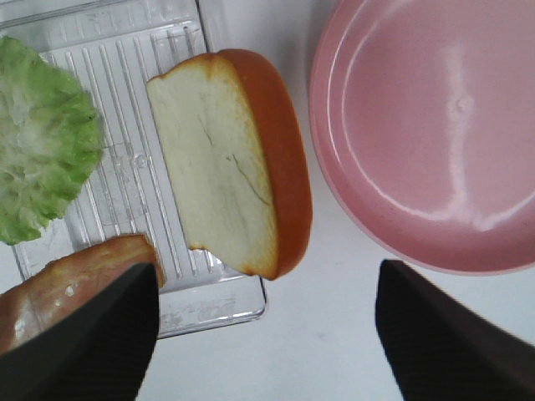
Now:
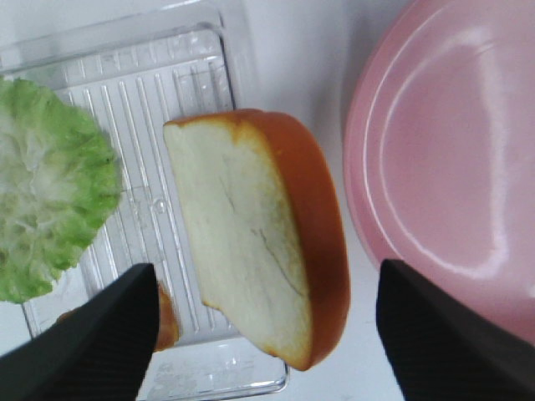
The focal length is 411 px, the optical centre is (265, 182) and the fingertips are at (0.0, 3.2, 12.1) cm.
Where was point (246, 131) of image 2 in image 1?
[217, 65]
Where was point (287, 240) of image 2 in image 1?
[254, 156]
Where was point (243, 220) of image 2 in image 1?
[219, 150]
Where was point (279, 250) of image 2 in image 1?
[248, 168]
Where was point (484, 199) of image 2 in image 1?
[438, 146]
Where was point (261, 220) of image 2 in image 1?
[233, 145]
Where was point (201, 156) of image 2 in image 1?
[181, 101]
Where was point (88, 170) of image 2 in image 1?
[71, 126]
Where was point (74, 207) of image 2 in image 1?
[59, 162]
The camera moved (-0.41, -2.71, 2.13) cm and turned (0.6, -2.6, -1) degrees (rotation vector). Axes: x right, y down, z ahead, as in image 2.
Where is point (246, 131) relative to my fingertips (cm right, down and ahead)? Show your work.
Match in image 1: (217, 65)
Lens distortion: small
Without the rotation = (217, 65) rotated by (-0.6, 2.6, 1) degrees = (238, 69)
Parallax in y = 69 - 131 = -62 px
Pixels from centre = 69 - 182 = -113 px
Depth = (focal length * move down - pixels from centre * move ahead) / parallax = (411 * (-2.71) - (-113) * 2.13) / (-62) = (-1113.81 - (-240.69)) / (-62) = -873.12 / (-62) = 14.1 cm
Right of the camera = (x - centre x) * depth / focal length = (246 - 265) * 14.1 / 411 = -0.7 cm
Down from the camera = (y - centre y) * depth / focal length = (131 - 182) * 14.1 / 411 = -1.7 cm
Offset = (right, down, depth) - fingertips = (-0.7, -1.7, 14.1) - (0.0, 3.2, 12.1) = (-0.7, -4.9, 2.0) cm
Between the fingers? no
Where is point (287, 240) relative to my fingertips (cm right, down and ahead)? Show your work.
Match in image 1: (254, 156)
Lens distortion: small
Without the rotation = (254, 156) rotated by (-0.6, 2.6, 1) degrees = (273, 160)
Parallax in y = 160 - 240 = -80 px
Pixels from centre = 160 - 182 = -22 px
Depth = (focal length * move down - pixels from centre * move ahead) / parallax = (411 * (-2.71) - (-22) * 2.13) / (-80) = (-1113.81 - (-46.86)) / (-80) = -1066.95 / (-80) = 13.3 cm
Right of the camera = (x - centre x) * depth / focal length = (287 - 265) * 13.3 / 411 = 0.7 cm
Down from the camera = (y - centre y) * depth / focal length = (240 - 182) * 13.3 / 411 = 1.9 cm
Offset = (right, down, depth) - fingertips = (0.7, 1.9, 13.3) - (0.0, 3.2, 12.1) = (0.7, -1.3, 1.2) cm
Between the fingers? no
